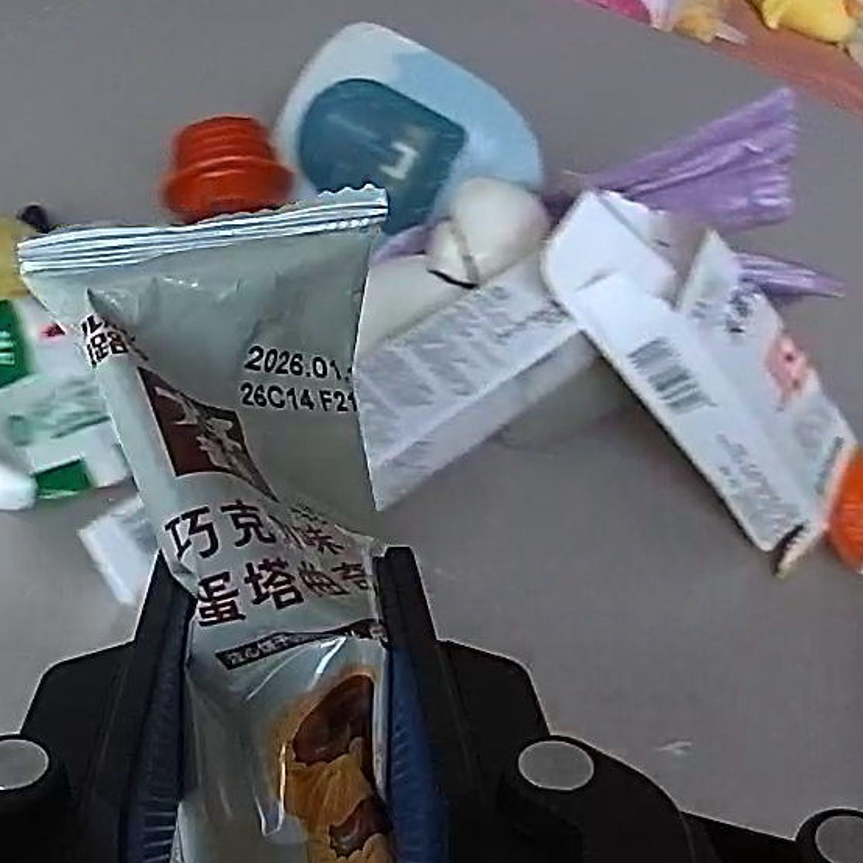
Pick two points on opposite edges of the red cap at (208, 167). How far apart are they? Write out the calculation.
Real size ≈ 3.5 cm
Edge pixels: (168, 174), (276, 157)
Apparent size = √((276 − 168)² + (174 − 157)²) = 109 px
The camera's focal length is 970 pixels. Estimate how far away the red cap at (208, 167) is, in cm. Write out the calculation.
Distance from the camera = focal length × real size ÷ apparent size = 970 × 3.5 ÷ 109 = 31.1 cm
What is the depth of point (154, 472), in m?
0.112
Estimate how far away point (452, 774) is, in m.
0.080
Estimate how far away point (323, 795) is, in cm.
10.0
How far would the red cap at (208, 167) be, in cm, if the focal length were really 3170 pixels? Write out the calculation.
Distance from the camera = focal length × real size ÷ apparent size = 3170 × 3.5 ÷ 109 = 101.8 cm
